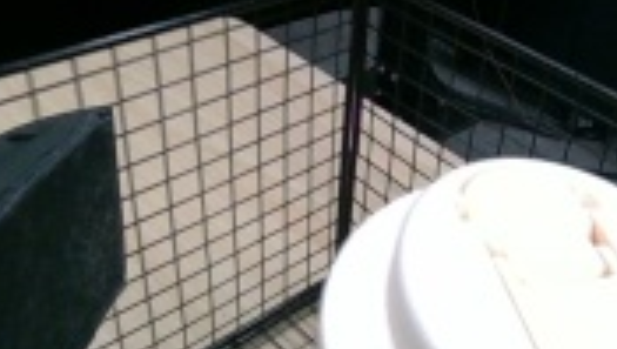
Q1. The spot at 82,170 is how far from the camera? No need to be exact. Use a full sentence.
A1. The spot at 82,170 appears at a camera distance of 0.08 m.

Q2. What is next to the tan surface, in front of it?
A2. A black wire mesh is in front of the tan surface.

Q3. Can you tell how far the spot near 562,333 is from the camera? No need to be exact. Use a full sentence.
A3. The spot near 562,333 has a depth from the camera of 0.12 m.

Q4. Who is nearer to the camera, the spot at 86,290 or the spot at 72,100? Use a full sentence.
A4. For the spot at 86,290 versus the spot at 72,100, closer to the camera is the spot at 86,290.

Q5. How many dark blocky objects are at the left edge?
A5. There is one dark blocky object at the left edge.

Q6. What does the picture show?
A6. A black wire mesh basket or rack with a flat tan surface behind it, a rounded white object at the lower right and a dark blocky object at the left.

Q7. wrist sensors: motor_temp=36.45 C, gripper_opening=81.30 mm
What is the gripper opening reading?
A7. The gripper opening reads 81.30 mm.

